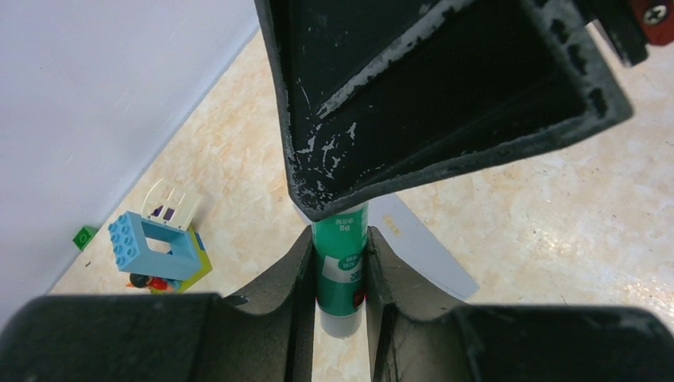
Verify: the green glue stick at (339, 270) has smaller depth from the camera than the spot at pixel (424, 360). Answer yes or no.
No.
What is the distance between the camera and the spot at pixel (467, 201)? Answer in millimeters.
Roughly 384 mm.
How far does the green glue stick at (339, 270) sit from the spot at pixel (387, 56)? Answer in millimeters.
Roughly 78 mm.
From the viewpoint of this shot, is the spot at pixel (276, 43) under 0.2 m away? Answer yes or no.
Yes.
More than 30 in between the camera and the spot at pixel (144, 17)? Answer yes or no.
No.
